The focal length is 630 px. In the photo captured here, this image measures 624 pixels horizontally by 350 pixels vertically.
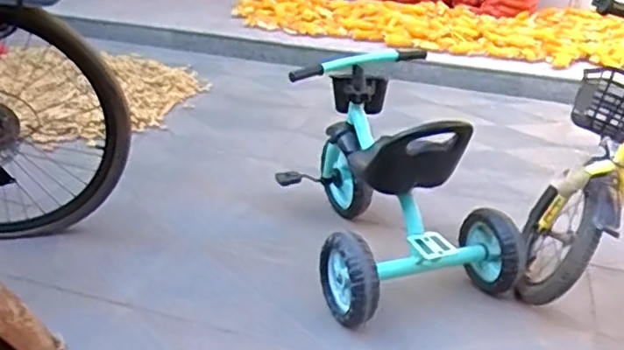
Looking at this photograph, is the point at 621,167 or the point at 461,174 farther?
the point at 461,174

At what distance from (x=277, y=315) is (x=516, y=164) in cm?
100.8

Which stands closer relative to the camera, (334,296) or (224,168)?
(334,296)

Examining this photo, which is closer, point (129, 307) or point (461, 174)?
point (129, 307)

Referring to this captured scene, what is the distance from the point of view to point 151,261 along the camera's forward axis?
1.549 m

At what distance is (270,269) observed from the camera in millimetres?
1511

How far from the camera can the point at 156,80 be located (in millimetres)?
2399

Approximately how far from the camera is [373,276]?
1.269 m

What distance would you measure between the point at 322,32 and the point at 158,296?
1.742 m

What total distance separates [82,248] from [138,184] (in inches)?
8.12

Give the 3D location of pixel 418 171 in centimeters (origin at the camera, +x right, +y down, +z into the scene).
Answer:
(21.9, -0.8, 129.7)

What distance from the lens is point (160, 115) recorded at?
2215 mm

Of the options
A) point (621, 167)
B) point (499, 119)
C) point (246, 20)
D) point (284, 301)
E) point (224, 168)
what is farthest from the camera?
point (246, 20)

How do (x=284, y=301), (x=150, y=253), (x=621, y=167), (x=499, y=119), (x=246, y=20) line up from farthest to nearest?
1. (x=246, y=20)
2. (x=499, y=119)
3. (x=150, y=253)
4. (x=284, y=301)
5. (x=621, y=167)

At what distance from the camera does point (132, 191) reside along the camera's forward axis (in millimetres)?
1592

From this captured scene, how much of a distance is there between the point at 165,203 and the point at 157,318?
14.14 inches

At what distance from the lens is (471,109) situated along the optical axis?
2489mm

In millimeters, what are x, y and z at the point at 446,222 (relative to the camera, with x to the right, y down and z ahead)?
(413, 147, 1935)

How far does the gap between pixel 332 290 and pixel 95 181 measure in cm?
65.6

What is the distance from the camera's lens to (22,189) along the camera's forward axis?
5.187 ft

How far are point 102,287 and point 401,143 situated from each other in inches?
29.49

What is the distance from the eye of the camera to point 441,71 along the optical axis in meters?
2.630

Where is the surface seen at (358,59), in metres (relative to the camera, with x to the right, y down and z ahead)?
(0.108, -0.273, 1.480)
